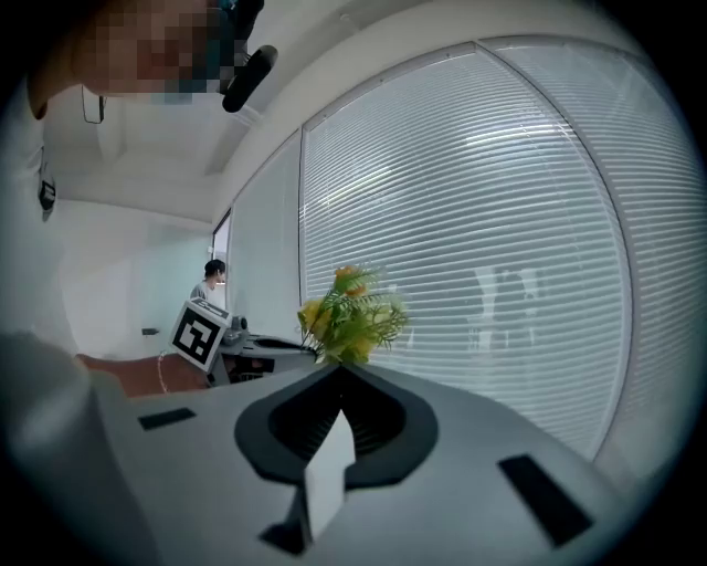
Along the camera's viewing axis, pixel (359, 134) is 0.574 m out.
Of the two, pixel (365, 142) and pixel (305, 181), the farther is pixel (305, 181).
Between pixel (305, 181) and pixel (359, 134), the distance is 0.335 m.
